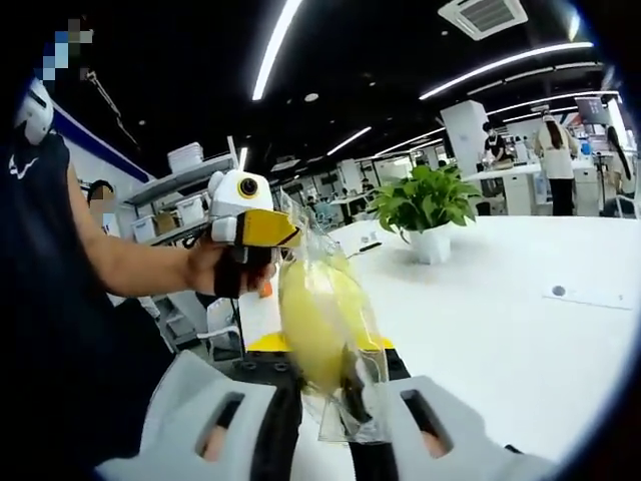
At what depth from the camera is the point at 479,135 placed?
3.72 metres

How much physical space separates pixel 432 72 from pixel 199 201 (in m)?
4.25

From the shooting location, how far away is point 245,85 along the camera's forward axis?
2.25 m

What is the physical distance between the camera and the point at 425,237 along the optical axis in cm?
60.7

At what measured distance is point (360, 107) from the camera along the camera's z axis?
3.97 metres

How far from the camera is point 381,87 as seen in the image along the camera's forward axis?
3165mm

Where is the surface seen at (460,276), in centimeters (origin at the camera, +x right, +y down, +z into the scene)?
(39.1, 11.1, 49.7)

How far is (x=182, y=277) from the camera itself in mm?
253

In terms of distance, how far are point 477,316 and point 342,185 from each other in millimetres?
6108

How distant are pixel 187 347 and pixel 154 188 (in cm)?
190.8

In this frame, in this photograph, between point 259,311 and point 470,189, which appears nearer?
point 470,189

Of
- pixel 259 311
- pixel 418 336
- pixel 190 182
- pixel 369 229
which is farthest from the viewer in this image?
pixel 190 182

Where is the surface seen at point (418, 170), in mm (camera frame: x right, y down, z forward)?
(280, -192, 549)

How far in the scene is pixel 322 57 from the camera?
2.06 metres

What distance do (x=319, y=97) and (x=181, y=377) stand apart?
160.34 inches

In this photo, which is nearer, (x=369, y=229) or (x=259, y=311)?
(x=259, y=311)

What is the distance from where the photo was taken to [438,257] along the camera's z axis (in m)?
0.62
